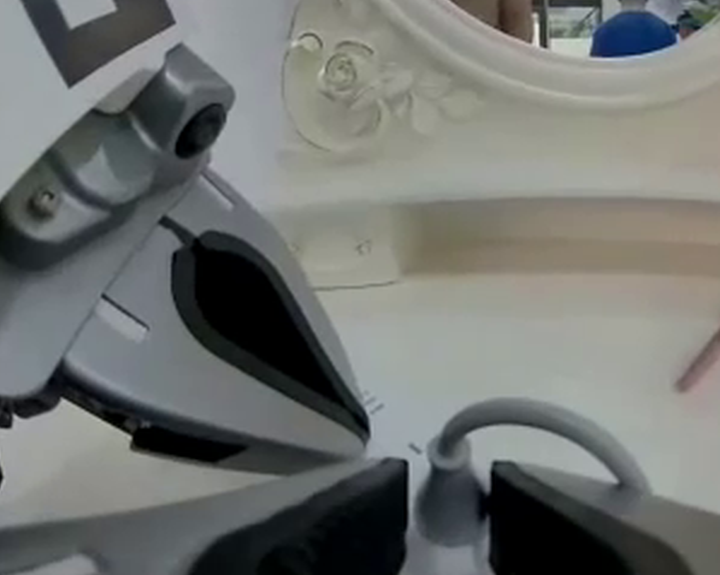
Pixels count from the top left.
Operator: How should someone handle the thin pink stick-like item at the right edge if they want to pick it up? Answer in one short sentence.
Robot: Grip it gently around its thin body and lift it straight up.
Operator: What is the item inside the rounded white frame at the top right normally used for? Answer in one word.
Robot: Reflection
Operator: quick q: the point @ (444, 499) under 20 centimetres from the cam? Return JSON.
Robot: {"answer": true}
Operator: The spot at (369, 309) or the spot at (453, 472): which one is farther away from the camera? Return JSON.
Robot: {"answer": "spot at (369, 309)"}
Operator: Kindly provide the distance between the spot at (552, 143) and the point @ (444, 499). (Unit: centimeters) Return JSON.
Robot: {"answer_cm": 33.6}
Operator: How far does the spot at (176, 388) lie from the point of view of this shot? (Unit: centimeters) Return JSON.
Robot: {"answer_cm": 9.5}
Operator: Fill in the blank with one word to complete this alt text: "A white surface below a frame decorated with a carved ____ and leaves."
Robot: Rose
